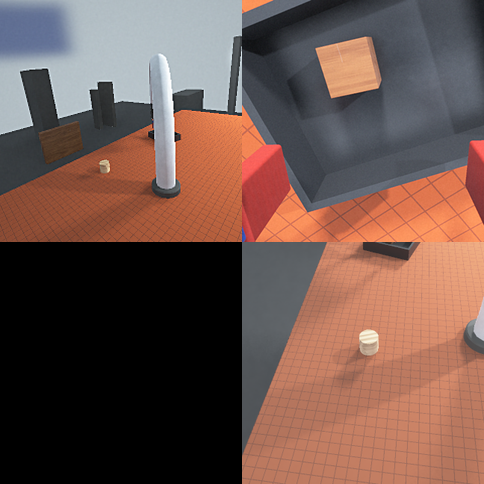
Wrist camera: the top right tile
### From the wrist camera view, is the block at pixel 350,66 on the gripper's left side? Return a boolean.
True

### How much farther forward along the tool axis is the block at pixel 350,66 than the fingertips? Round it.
Still 0.02 metres.

